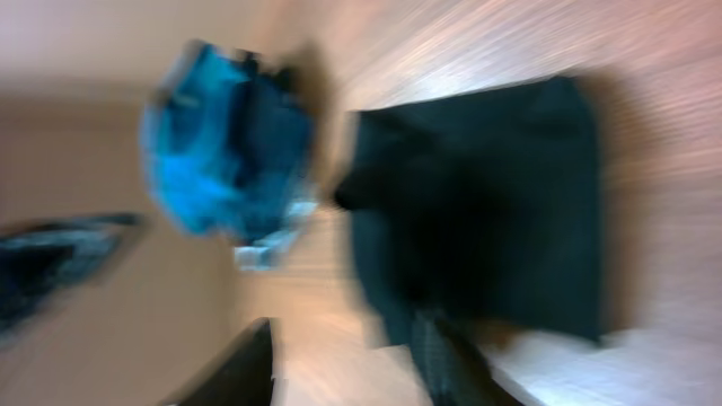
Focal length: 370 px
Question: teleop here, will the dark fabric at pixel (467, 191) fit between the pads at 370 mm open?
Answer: yes

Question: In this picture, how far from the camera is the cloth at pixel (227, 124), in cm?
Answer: 46

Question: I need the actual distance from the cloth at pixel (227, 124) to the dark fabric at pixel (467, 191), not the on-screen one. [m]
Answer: 0.33

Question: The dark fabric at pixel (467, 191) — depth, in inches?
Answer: 10

